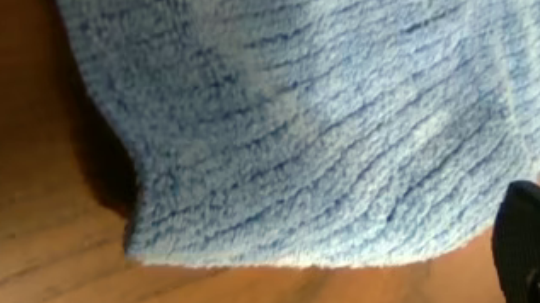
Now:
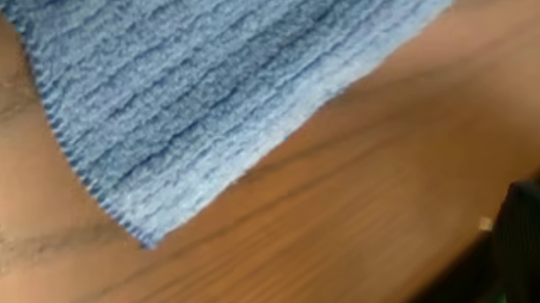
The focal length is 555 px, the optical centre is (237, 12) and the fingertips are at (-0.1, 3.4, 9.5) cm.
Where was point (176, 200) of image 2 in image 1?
out of view
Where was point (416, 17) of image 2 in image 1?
[462, 225]
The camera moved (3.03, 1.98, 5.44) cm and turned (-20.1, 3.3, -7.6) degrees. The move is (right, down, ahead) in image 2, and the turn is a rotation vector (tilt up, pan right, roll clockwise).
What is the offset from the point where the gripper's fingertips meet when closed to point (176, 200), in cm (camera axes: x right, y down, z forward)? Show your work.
In image 1: out of view, so can't triangulate
Depth ≈ 15.0 cm
Right of the camera = (x - centre x) · depth / focal length = (176 - 237) · 15.0 / 555 = -1.6 cm
Down from the camera = (y - centre y) · depth / focal length = (200 - 12) · 15.0 / 555 = 5.1 cm
From the fingertips = (right, down, depth) - fingertips = (-1.6, 5.1, 15.0) - (-0.1, 3.4, 9.5) = (-1.5, 1.7, 5.5) cm
If I closed now, would that point be between the fingertips? no
